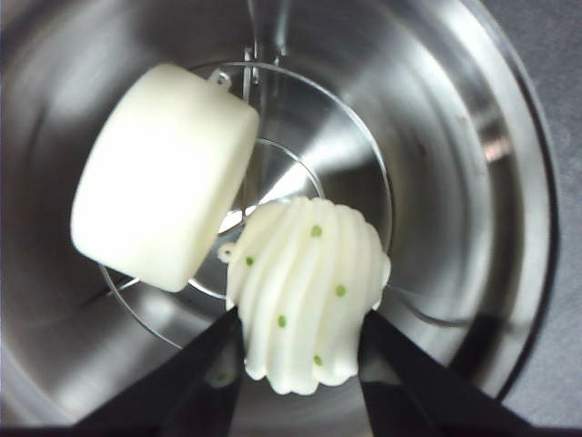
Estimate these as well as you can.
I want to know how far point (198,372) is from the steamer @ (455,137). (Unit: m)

0.097

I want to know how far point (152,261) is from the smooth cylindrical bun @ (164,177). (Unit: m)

0.024

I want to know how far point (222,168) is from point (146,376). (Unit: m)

0.053

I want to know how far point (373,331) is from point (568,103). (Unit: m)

0.201

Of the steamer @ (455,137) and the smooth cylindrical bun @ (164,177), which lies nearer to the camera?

smooth cylindrical bun

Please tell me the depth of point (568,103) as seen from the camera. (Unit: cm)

22.5

